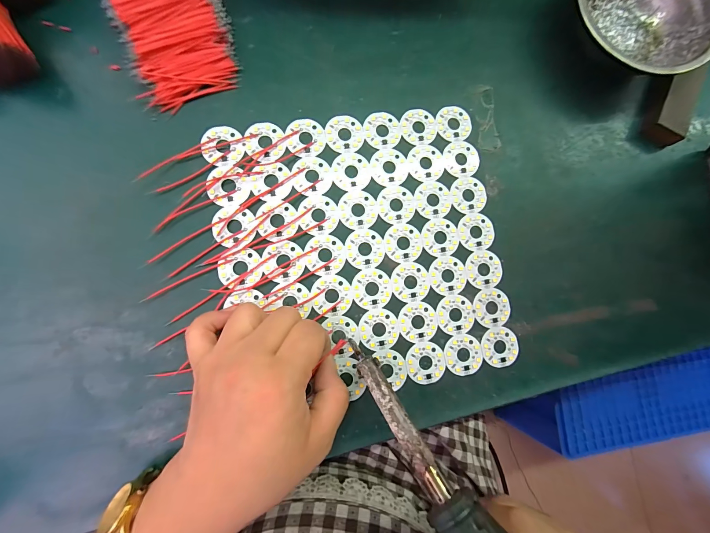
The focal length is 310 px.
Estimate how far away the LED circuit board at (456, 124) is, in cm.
25.9
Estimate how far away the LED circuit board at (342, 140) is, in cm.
24.5
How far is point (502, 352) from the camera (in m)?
0.24
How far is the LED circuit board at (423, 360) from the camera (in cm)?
23.5
